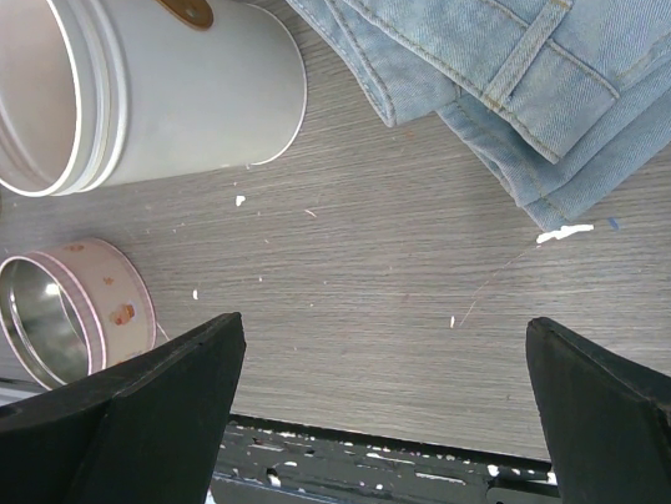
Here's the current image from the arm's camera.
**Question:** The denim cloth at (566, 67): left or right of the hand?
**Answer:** Right, that's it.

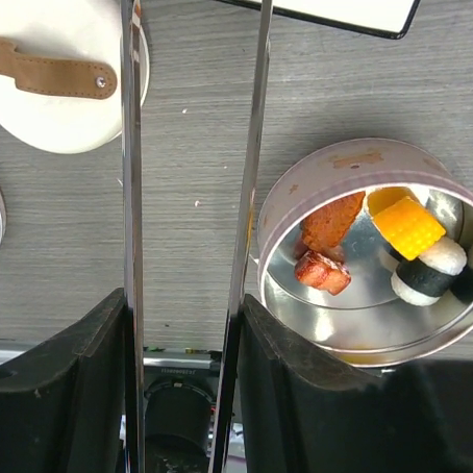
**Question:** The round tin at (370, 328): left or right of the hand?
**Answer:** Right, that's it.

